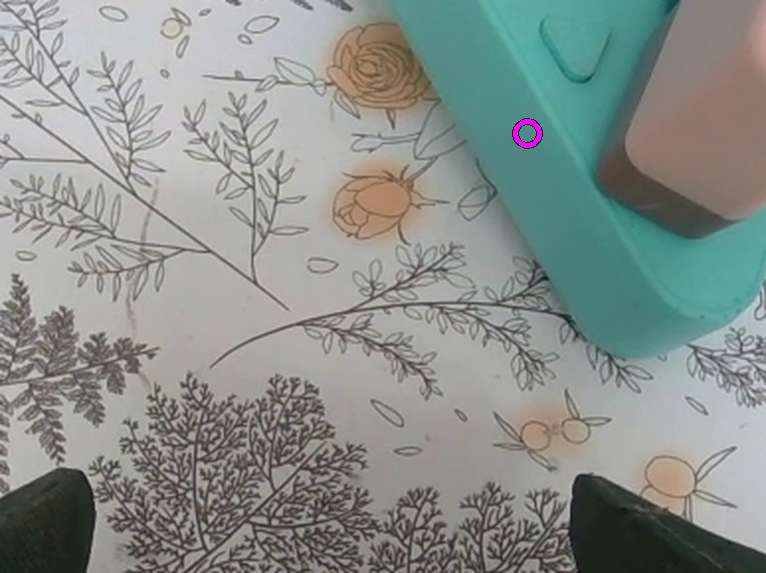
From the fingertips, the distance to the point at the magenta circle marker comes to 82 millimeters.
